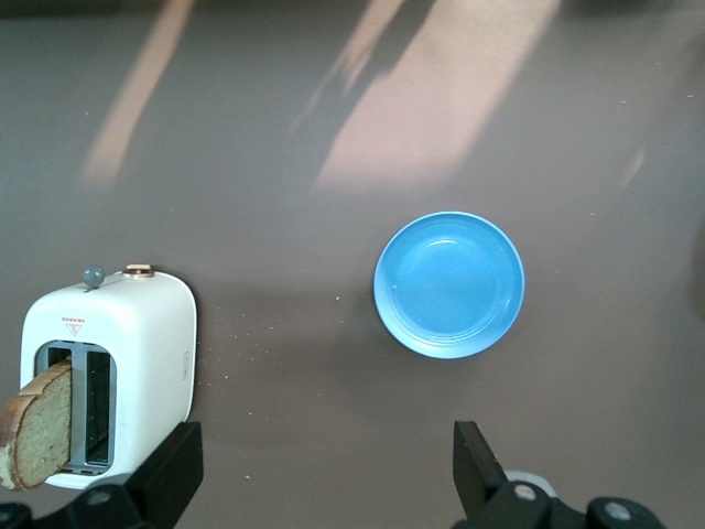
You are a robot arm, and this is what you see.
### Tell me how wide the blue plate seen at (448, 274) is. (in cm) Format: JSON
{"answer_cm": 19.8}

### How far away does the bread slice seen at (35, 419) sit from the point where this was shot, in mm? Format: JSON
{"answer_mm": 407}

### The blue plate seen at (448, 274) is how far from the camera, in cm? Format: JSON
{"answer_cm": 58.3}

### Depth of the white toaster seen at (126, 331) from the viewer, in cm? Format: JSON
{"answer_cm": 44.2}

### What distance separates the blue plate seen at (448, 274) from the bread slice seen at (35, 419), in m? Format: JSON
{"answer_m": 0.489}

